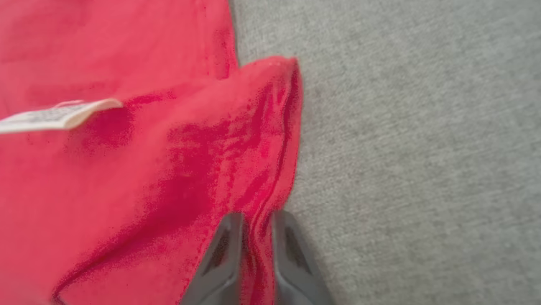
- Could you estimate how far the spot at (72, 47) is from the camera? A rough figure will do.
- approx. 18 centimeters
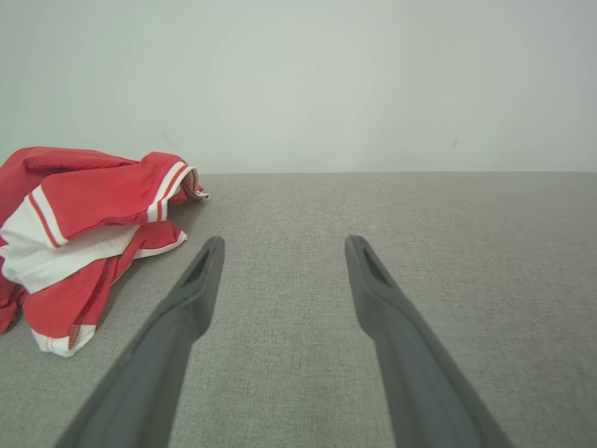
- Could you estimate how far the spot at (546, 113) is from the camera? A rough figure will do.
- approx. 59 centimeters
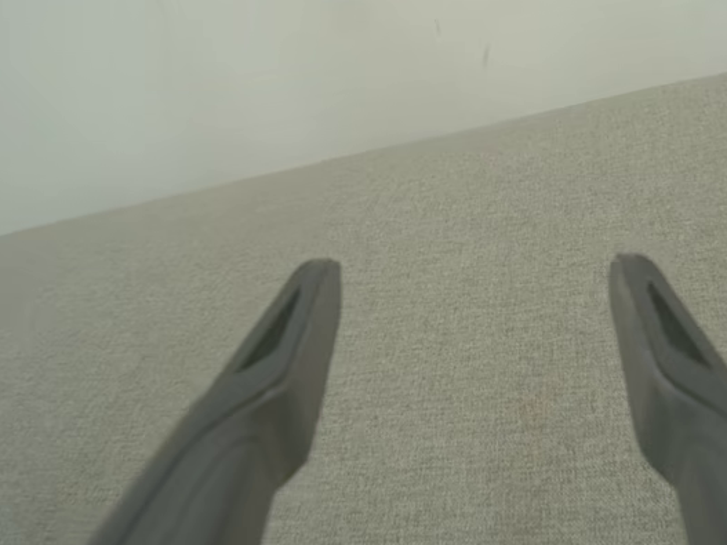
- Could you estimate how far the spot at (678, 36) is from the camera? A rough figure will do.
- approx. 53 centimeters
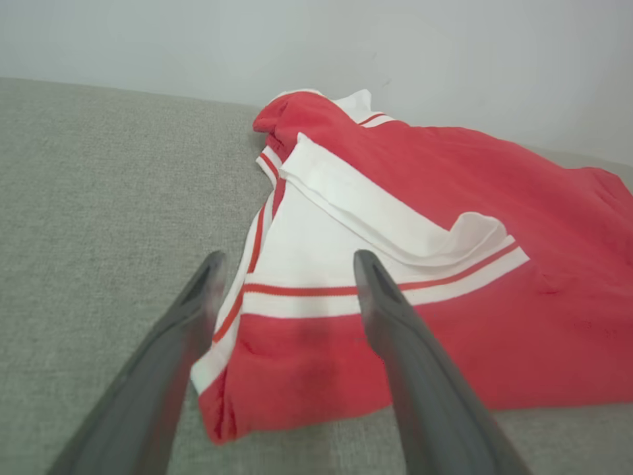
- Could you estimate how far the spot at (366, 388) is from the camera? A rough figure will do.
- approx. 13 centimeters
